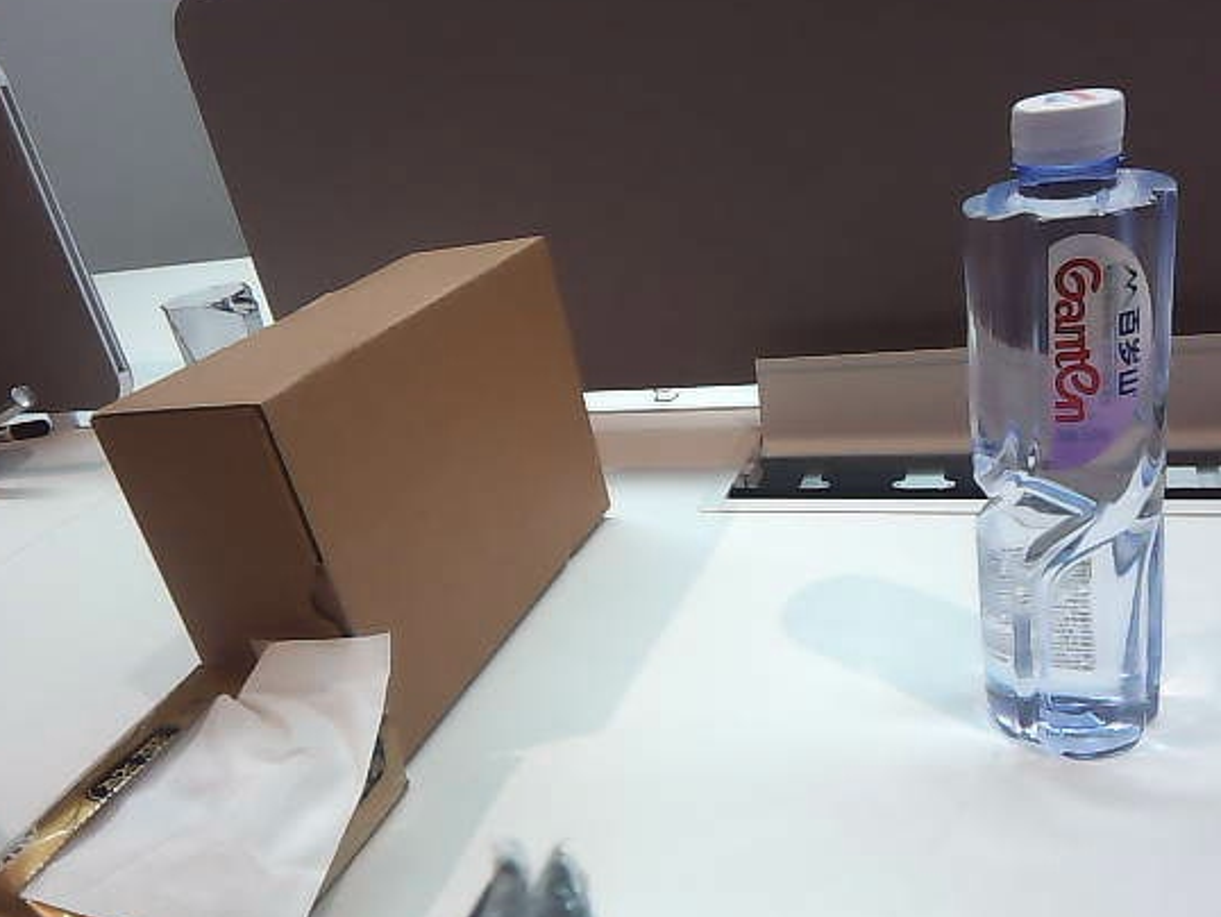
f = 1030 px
- From end to end, how long is the bottle, in cm? Leave out the unit.
= 23.4
- What is the depth value of the bottle, in cm? Leave out the unit.
= 30.2
